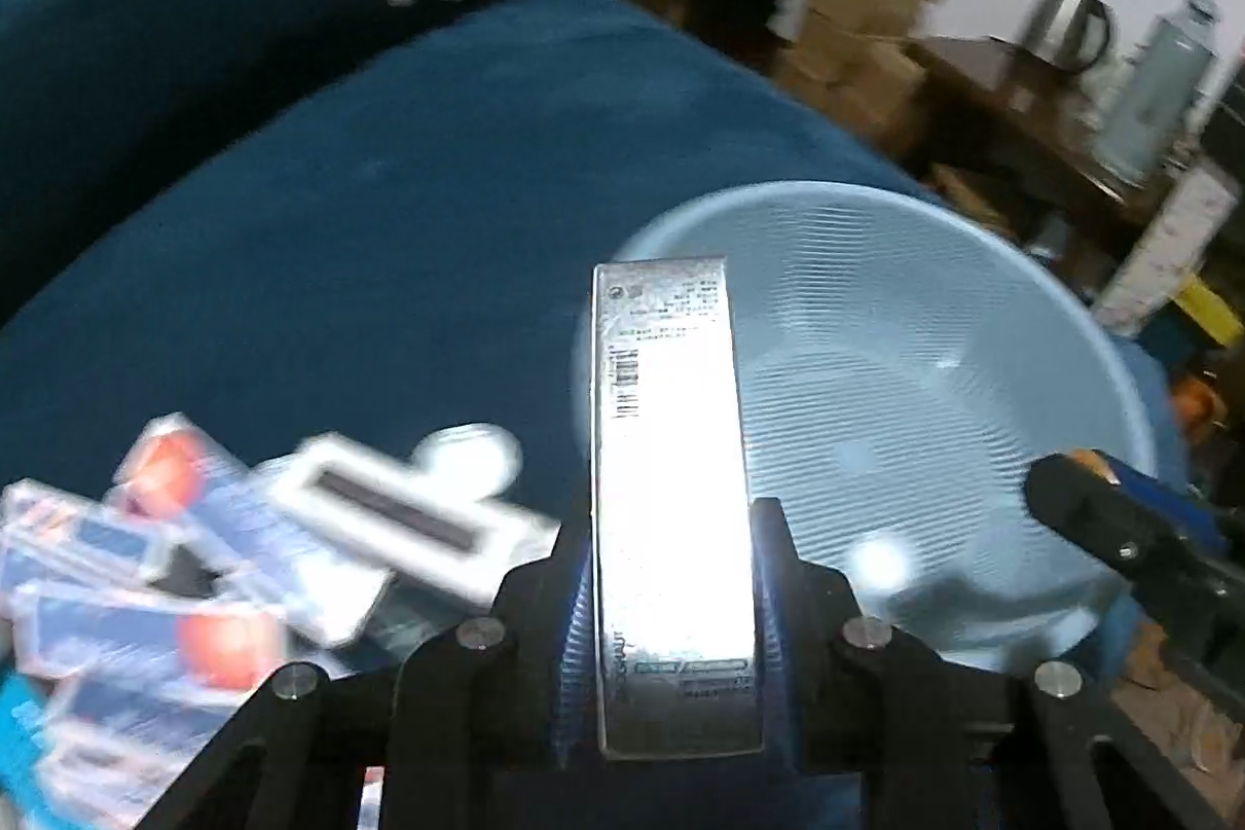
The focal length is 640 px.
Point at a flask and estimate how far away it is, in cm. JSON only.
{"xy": [1160, 82], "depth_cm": 73.6}
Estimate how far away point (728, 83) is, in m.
0.591
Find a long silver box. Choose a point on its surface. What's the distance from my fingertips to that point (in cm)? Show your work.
Where the fingertips would meet: at (683, 521), depth ≈ 13.1 cm
Long silver box: at (671, 453), depth ≈ 11.4 cm
Ahead = object depth - fingertip depth = 11.4 - 13.1 = -1.7 cm
Right of the fingertips ≈ -0.2 cm
Down from the fingertips ≈ -1.7 cm
Straight-line distance = √(ahead² + right² + down²) = √((-1.7)² + (-0.2)² + (-1.7)²) = 2.4 cm
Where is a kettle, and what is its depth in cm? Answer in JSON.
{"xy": [1067, 26], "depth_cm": 104.2}
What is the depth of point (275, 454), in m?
0.278
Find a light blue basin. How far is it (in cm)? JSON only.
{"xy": [954, 391], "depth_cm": 35.1}
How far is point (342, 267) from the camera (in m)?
0.368
